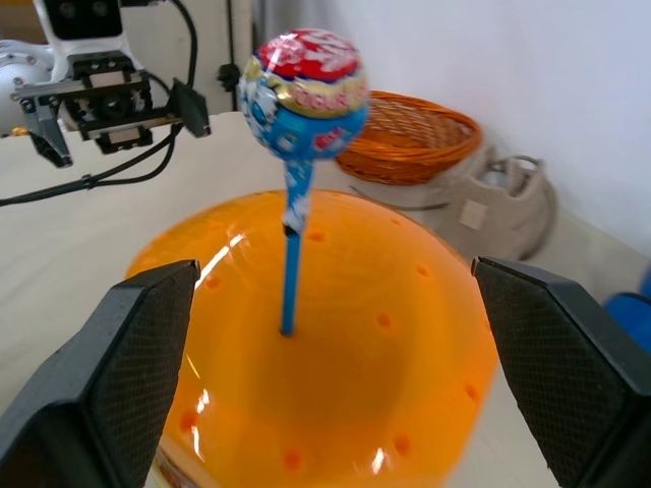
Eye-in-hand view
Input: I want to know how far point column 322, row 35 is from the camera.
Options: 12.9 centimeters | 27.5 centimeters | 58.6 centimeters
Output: 12.9 centimeters
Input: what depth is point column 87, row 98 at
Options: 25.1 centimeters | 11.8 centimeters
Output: 25.1 centimeters
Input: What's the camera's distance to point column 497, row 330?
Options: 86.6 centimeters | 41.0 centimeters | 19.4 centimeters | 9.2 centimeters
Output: 9.2 centimeters
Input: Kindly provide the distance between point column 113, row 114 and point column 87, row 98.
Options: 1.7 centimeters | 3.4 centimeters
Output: 1.7 centimeters
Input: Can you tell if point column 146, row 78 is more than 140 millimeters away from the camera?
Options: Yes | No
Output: Yes
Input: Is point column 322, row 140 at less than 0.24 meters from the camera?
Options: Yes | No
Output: Yes
